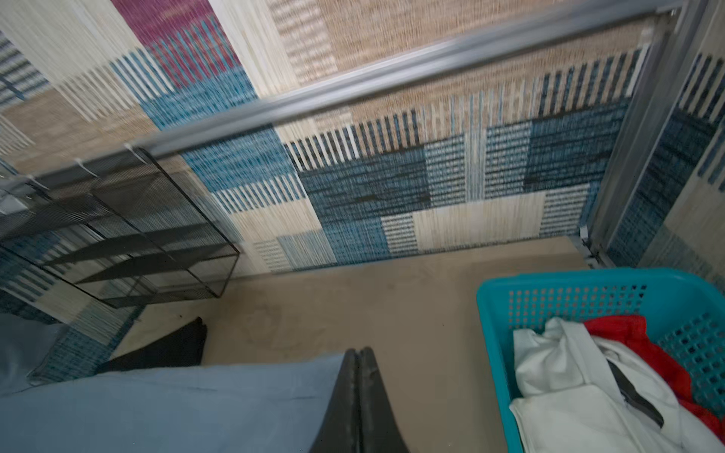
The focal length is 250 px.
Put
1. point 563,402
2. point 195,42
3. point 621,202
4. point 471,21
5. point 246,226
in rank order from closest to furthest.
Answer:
point 563,402, point 471,21, point 195,42, point 621,202, point 246,226

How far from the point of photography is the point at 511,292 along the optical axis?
15.12 inches

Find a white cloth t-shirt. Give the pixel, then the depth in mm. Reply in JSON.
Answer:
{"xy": [557, 360], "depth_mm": 326}

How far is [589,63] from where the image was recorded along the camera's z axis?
35.9 centimetres

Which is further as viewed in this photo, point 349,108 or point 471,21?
point 349,108

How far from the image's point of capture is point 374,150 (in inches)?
18.63

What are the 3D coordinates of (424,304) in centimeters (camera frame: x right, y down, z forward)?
(13.2, 15.0, 51.0)

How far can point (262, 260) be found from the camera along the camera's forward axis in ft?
2.283

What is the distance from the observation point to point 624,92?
37.6 cm

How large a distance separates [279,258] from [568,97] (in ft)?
2.180

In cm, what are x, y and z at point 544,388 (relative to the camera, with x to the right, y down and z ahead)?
(22.6, 18.7, 31.0)

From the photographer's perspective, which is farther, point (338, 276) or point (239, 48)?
point (338, 276)

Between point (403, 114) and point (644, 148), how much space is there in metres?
0.365

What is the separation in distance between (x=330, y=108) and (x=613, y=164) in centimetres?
48.2

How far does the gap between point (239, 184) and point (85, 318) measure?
581 mm

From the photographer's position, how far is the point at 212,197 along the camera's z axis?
1.902 feet

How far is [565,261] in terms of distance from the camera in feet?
1.603

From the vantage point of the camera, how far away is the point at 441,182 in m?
0.502
